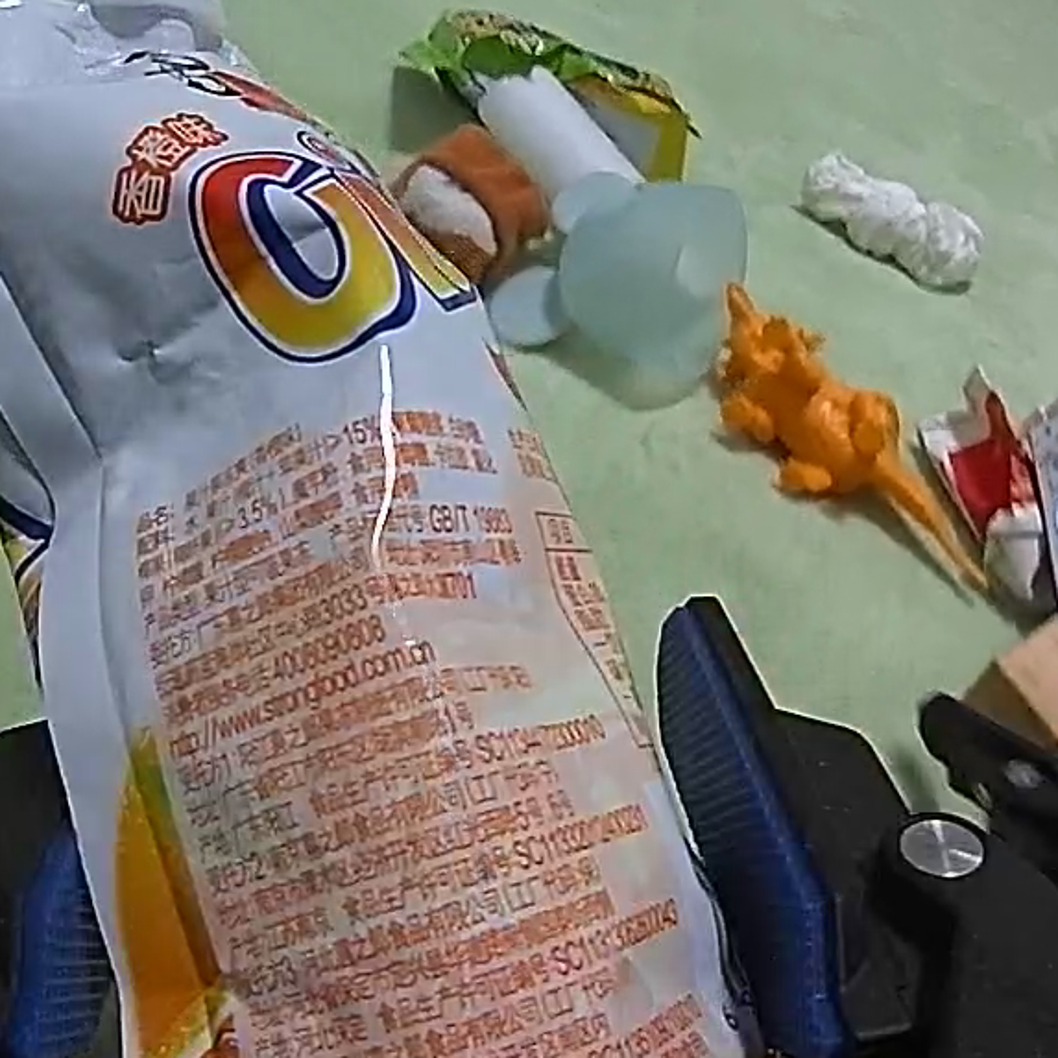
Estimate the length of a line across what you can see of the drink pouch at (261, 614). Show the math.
True span ~ 4.8 cm
Edges: (41, 698), (564, 499)
Apparent span = sqrt((564 - 41)**2 + (698 - 499)**2) = 560 px
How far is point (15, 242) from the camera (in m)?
0.101
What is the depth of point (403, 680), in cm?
8.2
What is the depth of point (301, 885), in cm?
7.5
